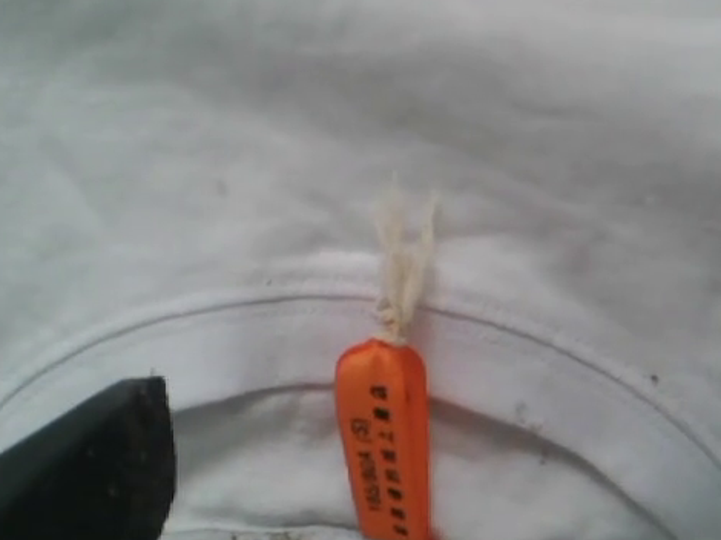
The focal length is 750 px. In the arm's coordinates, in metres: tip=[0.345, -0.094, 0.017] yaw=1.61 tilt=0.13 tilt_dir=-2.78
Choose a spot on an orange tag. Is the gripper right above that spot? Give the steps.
Orange tag: at (382, 387)
Going straight down, the gripper lands at: (481, 362)
Offset right in the image ≈ -0.017 m
Offset up in the image ≈ 0.003 m
Image right, in the arm's axes = (cos(yaw), sin(yaw)) = (cos(1.61), sin(1.61)) = (-0.039, 0.999)
Image up, in the arm's axes = (-sin(yaw), cos(yaw)) = (-0.999, -0.039)
Move = offset right × image right + offset up × image up = -0.017 × (-0.039, 0.999) + 0.003 × (-0.999, -0.039) = (-0.002, -0.017) m
New position = tip + move = (0.345, -0.094) + (-0.002, -0.017) = (0.343, -0.111) m
Distance to move = √((-0.002)² + (-0.017)²) = 0.017 m
Lined up (within 0.02 m)? 0.017 < 0.02, so yes
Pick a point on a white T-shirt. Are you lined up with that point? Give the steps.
White T-shirt: at (686, 141)
Going straight down, the gripper lands at: (481, 362)
Offset right in the image ≈ 0.037 m
Offset up in the image ≈ 0.043 m
Image right, in the arm's axes = (cos(yaw), sin(yaw)) = (cos(1.61), sin(1.61)) = (-0.039, 0.999)
Image up, in the arm's axes = (-sin(yaw), cos(yaw)) = (-0.999, -0.039)
Move = offset right × image right + offset up × image up = 0.037 × (-0.039, 0.999) + 0.043 × (-0.999, -0.039) = (-0.044, 0.035) m
New position = tip + move = (0.345, -0.094) + (-0.044, 0.035) = (0.301, -0.059) m
Distance to move = √((-0.044)² + 0.035²) = 0.056 m
Lined up (within 0.02 m)? 0.056 ≥ 0.02, so no
